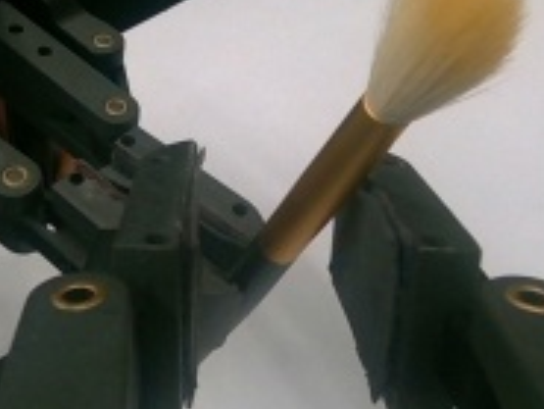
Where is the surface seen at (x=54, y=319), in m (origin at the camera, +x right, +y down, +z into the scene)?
(-0.024, 0.012, 0.068)

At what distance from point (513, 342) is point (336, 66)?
1.037 ft

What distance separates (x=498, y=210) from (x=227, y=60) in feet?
0.71

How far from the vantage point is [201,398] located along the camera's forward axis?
0.743 feet

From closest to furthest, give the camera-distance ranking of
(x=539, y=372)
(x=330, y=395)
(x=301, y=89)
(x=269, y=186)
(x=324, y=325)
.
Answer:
1. (x=539, y=372)
2. (x=330, y=395)
3. (x=324, y=325)
4. (x=269, y=186)
5. (x=301, y=89)

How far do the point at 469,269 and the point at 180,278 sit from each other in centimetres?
3.5

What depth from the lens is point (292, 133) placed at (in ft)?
1.09

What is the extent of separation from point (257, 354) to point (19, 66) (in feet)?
0.45

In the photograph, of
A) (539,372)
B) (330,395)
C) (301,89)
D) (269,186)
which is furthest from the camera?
(301,89)

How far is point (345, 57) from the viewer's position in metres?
0.38

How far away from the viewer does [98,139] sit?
0.14 meters

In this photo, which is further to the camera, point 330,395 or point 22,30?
point 330,395

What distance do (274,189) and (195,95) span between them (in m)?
0.12

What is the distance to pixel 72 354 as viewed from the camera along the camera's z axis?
0.206 ft

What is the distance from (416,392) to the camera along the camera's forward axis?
0.09 meters

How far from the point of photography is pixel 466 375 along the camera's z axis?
0.270 feet

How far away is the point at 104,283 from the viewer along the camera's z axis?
0.239ft

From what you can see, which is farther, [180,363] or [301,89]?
[301,89]

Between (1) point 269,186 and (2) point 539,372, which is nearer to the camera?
(2) point 539,372

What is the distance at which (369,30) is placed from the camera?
1.284 ft

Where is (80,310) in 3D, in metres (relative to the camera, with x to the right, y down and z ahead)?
(-0.021, 0.012, 0.069)

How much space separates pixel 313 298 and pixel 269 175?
8.3 centimetres

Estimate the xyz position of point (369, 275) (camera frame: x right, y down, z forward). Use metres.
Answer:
(0.013, 0.010, 0.092)
